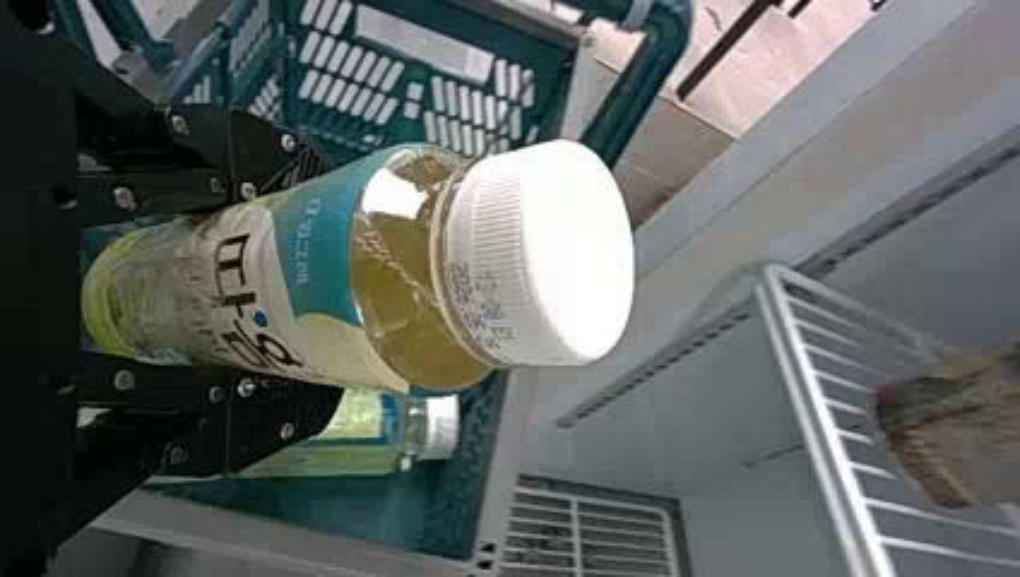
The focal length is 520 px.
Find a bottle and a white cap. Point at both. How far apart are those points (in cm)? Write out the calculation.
Bottle: pixel (429, 270), depth ≈ 9.4 cm
White cap: pixel (540, 241), depth ≈ 8.5 cm
Gap across the image ≈ 2.0 cm
Depth gap = 9.4 − 8.5 = 0.9 cm
Total distance = √(gap across the image² + depth gap²) = √(2.0² + 0.9²) = 2.2 cm
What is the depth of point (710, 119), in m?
1.141
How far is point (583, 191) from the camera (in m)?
0.095
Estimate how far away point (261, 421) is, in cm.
13.5
